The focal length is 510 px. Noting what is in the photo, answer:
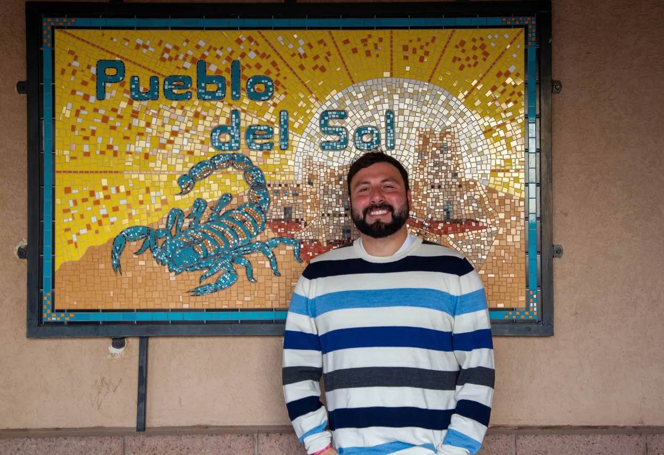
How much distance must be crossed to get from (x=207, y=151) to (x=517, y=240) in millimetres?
1423

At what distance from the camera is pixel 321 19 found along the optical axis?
2.27m

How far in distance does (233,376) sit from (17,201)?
4.07 feet

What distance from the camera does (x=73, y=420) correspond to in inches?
89.2

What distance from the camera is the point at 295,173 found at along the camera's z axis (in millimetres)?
2252

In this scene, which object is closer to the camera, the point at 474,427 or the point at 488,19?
the point at 474,427

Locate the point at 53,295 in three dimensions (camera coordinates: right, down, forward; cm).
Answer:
(-123, 30, 225)

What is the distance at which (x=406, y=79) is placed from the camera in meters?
2.25

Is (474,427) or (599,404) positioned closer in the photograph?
(474,427)

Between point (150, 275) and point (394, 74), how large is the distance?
1396 mm

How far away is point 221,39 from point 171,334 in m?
1.33

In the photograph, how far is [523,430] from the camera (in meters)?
2.23

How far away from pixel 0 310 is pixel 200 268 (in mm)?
920

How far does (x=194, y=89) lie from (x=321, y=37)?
61 centimetres

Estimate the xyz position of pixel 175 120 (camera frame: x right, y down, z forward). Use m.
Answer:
(-0.70, -0.47, 2.26)

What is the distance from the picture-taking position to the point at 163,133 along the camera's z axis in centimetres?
226

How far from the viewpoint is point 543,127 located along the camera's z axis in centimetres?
224

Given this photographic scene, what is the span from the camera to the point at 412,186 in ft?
7.36

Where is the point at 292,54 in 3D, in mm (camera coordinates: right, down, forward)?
(-177, -773, 2270)

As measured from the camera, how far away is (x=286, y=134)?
2.25 meters

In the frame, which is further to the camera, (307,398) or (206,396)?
(206,396)
